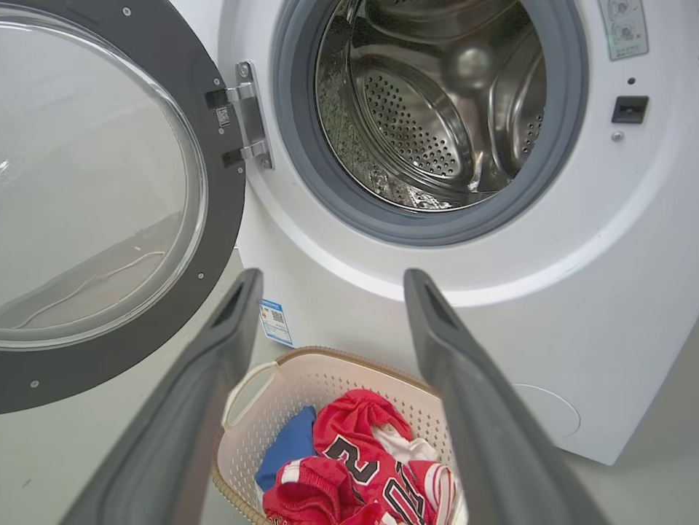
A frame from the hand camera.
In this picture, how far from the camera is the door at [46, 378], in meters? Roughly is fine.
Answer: 0.36 meters.
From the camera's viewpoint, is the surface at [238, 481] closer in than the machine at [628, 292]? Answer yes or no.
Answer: No.
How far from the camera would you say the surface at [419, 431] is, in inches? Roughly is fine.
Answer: 21 inches.
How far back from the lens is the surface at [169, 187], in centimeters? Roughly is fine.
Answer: 44 centimeters.
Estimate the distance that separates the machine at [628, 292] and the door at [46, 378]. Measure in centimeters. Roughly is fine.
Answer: 61 centimeters.
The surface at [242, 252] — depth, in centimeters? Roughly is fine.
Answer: 64 centimeters.
